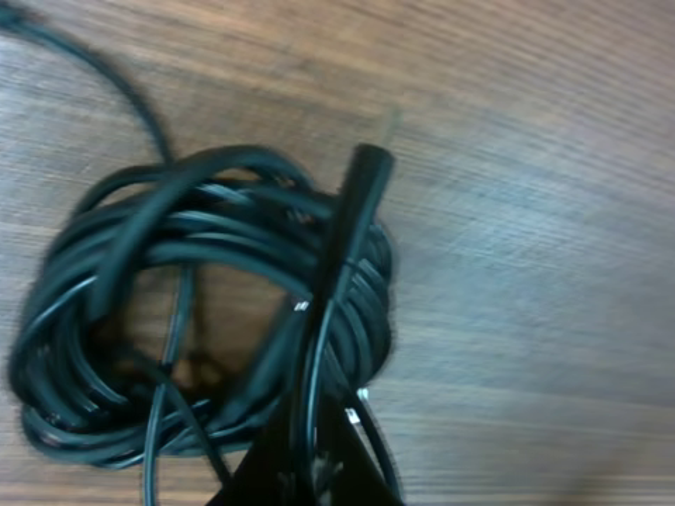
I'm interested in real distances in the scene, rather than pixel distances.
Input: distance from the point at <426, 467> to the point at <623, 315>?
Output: 94 millimeters
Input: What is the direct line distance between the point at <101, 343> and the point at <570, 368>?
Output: 163 millimeters
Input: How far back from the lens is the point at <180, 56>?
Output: 108 millimeters
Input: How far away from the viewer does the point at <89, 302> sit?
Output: 106 millimeters
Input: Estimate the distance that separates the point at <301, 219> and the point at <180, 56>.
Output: 49 millimeters
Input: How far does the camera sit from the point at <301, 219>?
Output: 118 millimeters
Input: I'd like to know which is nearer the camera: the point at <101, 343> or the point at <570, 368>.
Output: The point at <101, 343>
